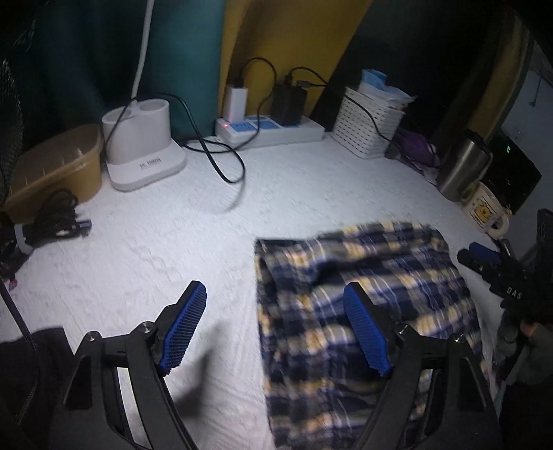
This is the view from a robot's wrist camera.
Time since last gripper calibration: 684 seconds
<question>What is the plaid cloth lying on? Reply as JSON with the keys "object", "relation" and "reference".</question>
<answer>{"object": "plaid cloth", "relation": "on", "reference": "white textured tabletop covering"}</answer>
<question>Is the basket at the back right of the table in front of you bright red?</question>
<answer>No, the basket at the back right is white.</answer>
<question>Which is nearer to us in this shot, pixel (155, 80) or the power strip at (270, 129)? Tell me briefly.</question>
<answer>Closer: pixel (155, 80)</answer>
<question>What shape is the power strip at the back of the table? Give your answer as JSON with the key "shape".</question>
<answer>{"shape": "rectangular"}</answer>
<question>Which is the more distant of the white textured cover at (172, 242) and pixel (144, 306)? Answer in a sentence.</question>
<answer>It's the white textured cover at (172, 242).</answer>
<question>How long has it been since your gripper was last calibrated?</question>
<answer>It has been 684 seconds since my gripper was last calibrated.</answer>
